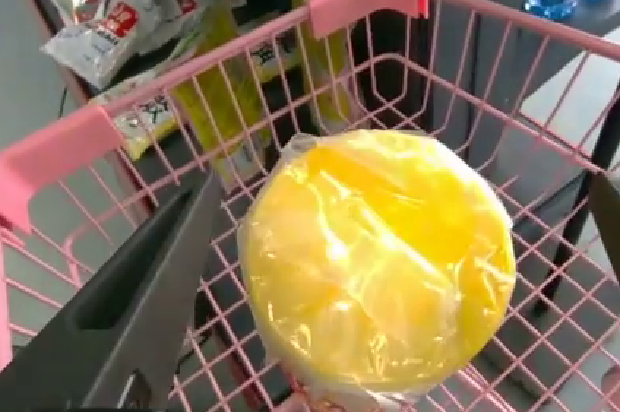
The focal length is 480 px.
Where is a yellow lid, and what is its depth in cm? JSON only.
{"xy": [377, 249], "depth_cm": 11.9}
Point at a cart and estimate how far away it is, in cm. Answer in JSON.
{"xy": [89, 367], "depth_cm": 6.8}
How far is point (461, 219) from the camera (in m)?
0.125
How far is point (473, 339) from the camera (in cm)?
12.1
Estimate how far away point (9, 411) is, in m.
0.061
